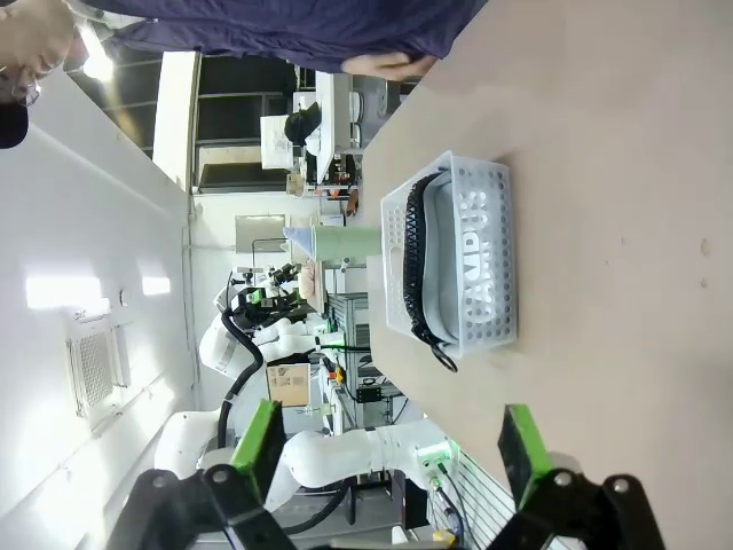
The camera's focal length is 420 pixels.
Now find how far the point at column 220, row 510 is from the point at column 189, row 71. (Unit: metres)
5.59 m

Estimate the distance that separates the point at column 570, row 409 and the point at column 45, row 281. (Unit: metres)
3.14 m

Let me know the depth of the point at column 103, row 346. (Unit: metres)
3.09 m

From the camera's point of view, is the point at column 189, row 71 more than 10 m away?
no

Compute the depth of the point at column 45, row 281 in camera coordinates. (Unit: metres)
2.37 m

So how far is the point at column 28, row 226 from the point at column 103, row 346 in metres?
1.28 m

